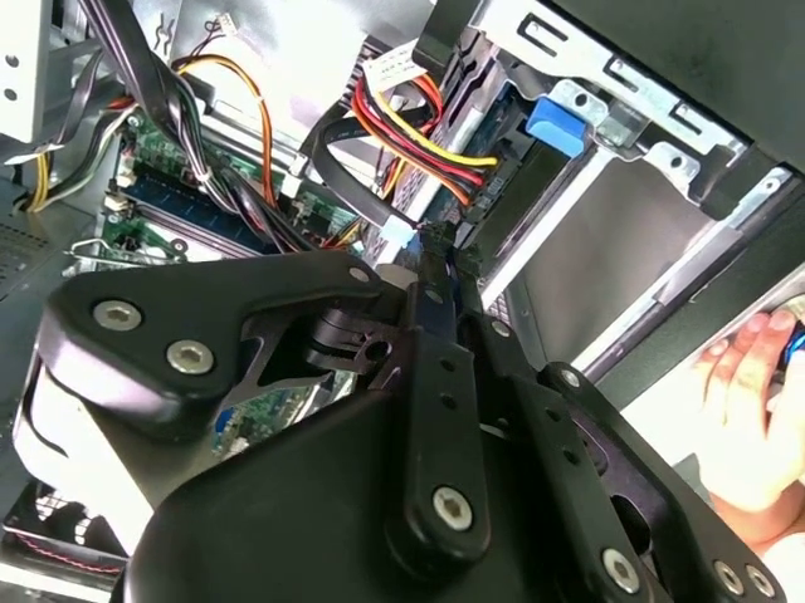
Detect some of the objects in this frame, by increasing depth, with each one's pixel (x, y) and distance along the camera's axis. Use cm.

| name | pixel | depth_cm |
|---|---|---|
| metal drive bracket | [530, 30] | 11.8 |
| metal drive bracket | [619, 133] | 14.7 |
| black cable bundle | [164, 97] | 19.8 |
| black cable bundle | [86, 82] | 20.4 |
| black cable bundle | [94, 147] | 29.6 |
| green motherboard | [316, 210] | 31.5 |

